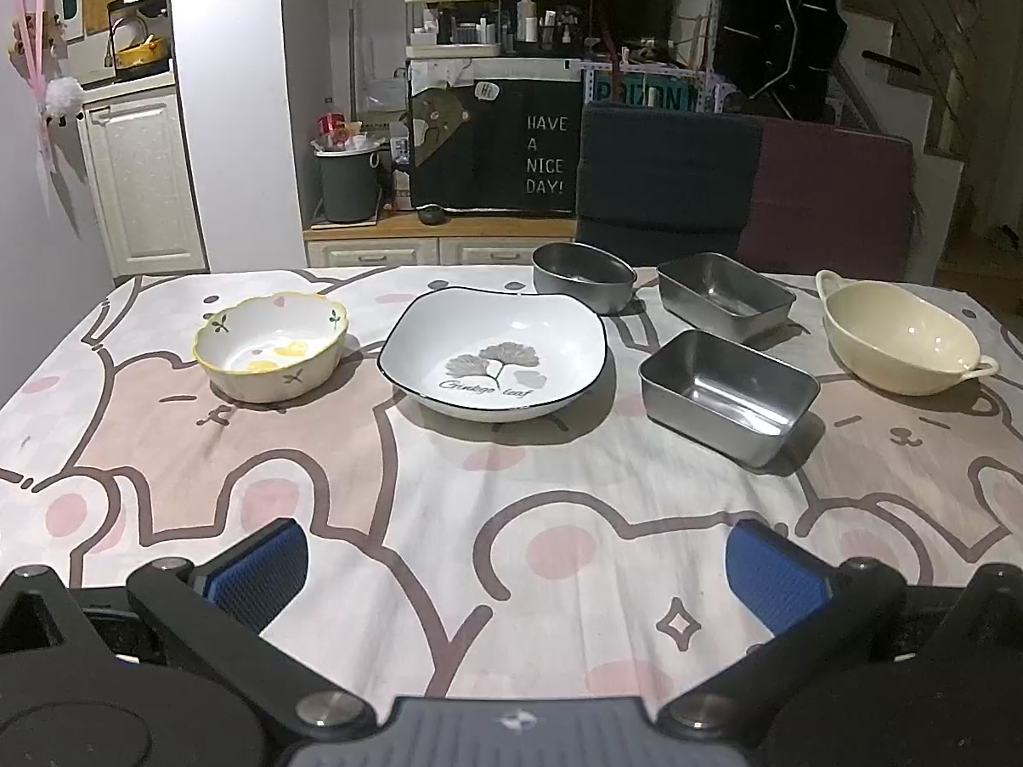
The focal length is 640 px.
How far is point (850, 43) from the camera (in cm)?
178.6
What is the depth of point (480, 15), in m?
1.942
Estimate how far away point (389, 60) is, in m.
2.297
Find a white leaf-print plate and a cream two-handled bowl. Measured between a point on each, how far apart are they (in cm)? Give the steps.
White leaf-print plate: pixel (487, 357), depth ~ 59.0 cm
Cream two-handled bowl: pixel (907, 341), depth ~ 60.6 cm
Difference across the image ~ 46.1 cm
Depth difference = 60.6 - 59.0 = 1.6 cm
Straight-line distance = sqrt(difference across the image**2 + depth difference**2) = sqrt(46.1**2 + 1.6**2) = 46.1 cm
